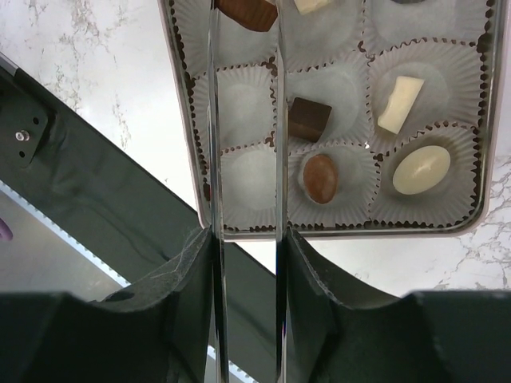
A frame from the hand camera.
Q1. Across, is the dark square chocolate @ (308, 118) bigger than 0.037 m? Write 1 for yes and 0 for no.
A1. 0

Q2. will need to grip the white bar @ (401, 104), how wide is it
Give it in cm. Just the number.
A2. 1.5

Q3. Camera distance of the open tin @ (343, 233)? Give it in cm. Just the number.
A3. 21.4

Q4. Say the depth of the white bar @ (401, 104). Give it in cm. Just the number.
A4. 19.8

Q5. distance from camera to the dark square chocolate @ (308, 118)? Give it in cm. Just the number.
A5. 21.2

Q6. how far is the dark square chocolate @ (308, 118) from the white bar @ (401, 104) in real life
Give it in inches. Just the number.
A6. 2.3

